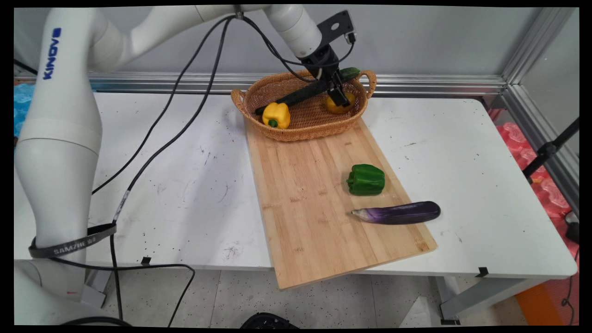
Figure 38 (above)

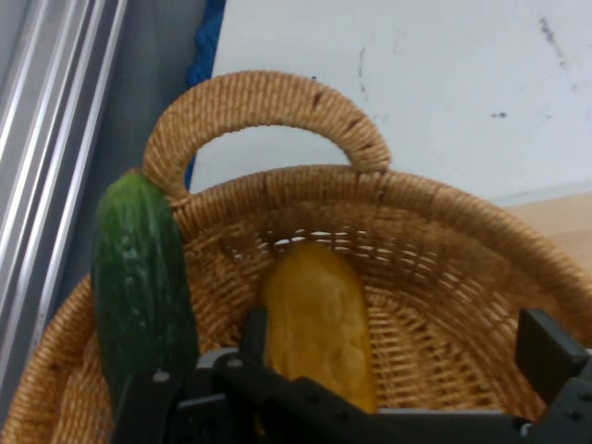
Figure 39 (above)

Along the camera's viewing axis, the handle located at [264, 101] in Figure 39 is 20.5 cm out.
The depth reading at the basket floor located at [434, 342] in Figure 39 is 27.7 cm.
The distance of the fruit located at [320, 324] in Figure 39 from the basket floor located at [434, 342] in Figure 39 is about 6.4 cm.
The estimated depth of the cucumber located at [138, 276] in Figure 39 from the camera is 20.5 cm.
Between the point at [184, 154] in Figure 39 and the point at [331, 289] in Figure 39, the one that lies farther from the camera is the point at [331, 289] in Figure 39.
